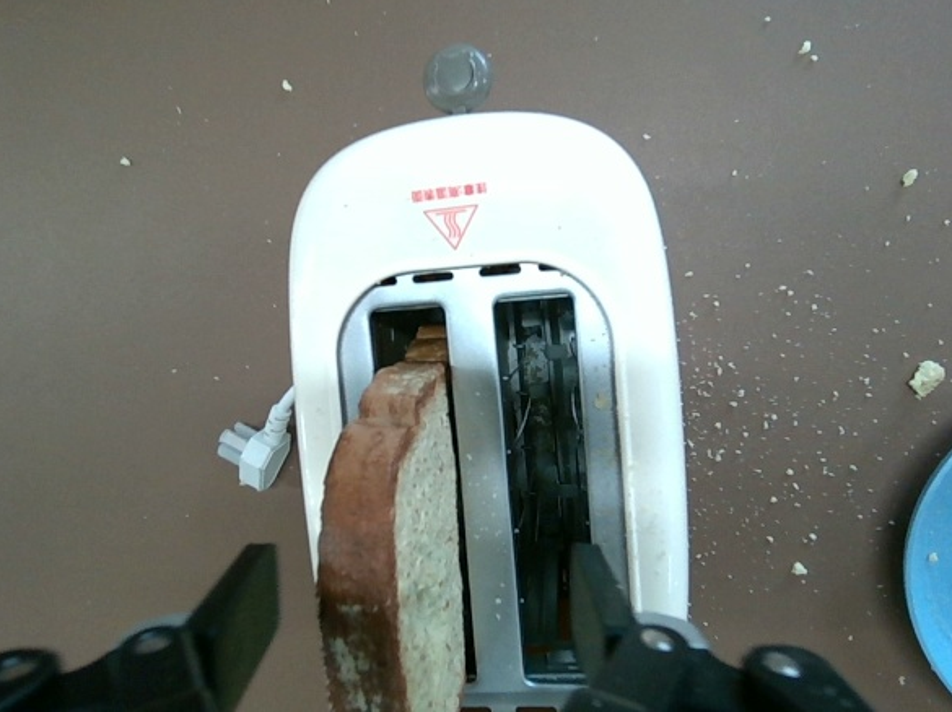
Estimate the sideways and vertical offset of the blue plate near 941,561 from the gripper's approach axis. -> It's 261 millimeters to the right and 74 millimeters down.
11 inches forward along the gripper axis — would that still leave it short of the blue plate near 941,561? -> no
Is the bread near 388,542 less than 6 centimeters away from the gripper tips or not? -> yes
